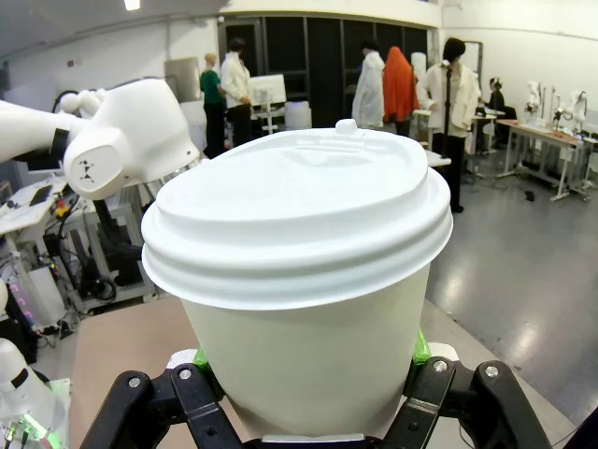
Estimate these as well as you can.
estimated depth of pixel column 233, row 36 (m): 5.48
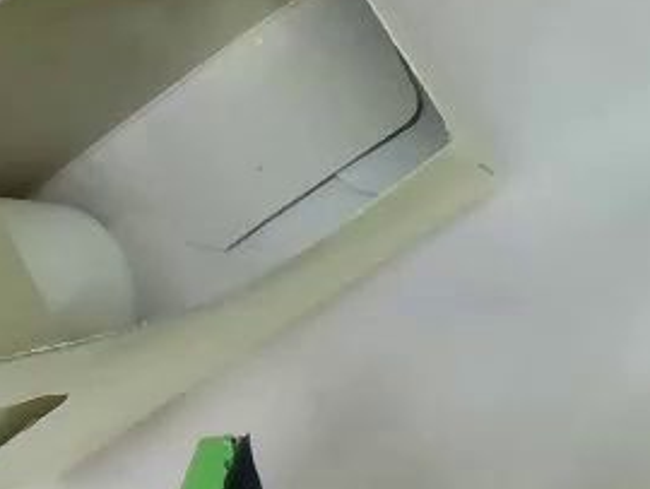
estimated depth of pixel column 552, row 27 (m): 0.24
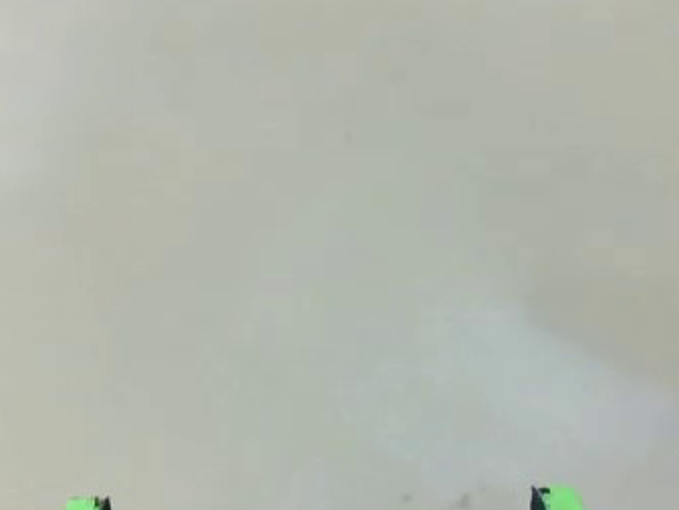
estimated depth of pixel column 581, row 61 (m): 0.38
